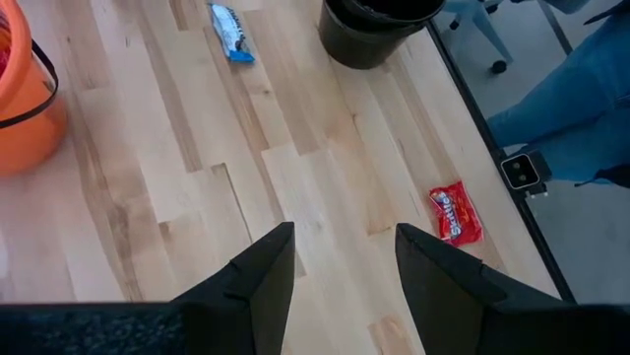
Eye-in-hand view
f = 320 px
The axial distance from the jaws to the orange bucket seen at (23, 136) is 6.5 inches.
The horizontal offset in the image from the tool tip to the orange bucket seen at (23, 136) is 10.2 inches to the left.
